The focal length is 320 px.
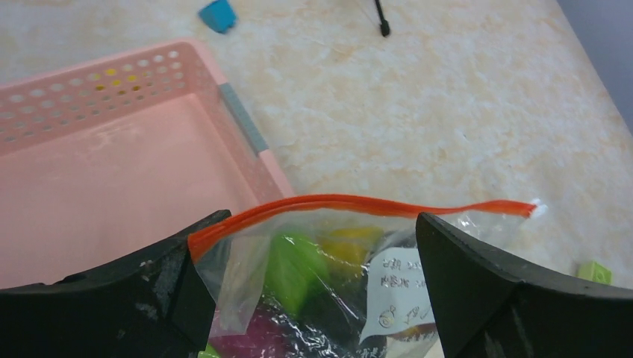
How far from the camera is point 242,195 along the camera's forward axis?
358 mm

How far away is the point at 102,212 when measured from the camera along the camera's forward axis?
1.040ft

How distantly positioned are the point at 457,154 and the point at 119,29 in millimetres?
476

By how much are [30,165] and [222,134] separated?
0.610 ft

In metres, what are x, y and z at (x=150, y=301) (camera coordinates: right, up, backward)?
(-0.044, -0.031, -0.081)

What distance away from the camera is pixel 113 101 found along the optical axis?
33.0cm

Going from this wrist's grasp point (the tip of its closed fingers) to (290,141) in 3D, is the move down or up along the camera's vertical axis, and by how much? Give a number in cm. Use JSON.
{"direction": "up", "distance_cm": 6.6}

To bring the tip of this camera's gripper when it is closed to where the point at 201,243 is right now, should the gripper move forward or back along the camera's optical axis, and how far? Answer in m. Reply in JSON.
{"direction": "back", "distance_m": 0.035}

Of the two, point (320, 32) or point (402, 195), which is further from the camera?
point (320, 32)

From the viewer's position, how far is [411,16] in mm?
546

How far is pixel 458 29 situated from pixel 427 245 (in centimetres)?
56.2

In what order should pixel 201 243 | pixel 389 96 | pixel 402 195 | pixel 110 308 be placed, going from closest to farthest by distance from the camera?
1. pixel 110 308
2. pixel 201 243
3. pixel 402 195
4. pixel 389 96

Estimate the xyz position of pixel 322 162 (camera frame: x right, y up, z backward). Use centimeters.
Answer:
(0.1, 2.1, -40.3)

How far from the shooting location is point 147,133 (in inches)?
14.05

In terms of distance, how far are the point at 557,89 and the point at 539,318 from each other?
671 millimetres

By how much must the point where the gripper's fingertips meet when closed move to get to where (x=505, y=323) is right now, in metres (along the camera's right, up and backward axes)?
(0.043, -0.015, 0.074)

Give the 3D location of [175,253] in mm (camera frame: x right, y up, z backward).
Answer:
(-43, -22, -95)

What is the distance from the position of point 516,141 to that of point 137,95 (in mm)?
529

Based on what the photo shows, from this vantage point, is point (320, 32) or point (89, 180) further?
point (320, 32)

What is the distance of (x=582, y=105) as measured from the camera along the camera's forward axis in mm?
583

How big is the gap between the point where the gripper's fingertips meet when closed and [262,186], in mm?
186

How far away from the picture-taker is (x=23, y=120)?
0.290 m

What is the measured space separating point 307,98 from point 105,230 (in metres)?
0.276

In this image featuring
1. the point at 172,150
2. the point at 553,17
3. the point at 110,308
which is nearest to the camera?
the point at 110,308

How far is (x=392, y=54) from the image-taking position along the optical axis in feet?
1.645

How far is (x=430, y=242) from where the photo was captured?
0.129 metres

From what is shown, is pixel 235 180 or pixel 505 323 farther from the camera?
pixel 235 180
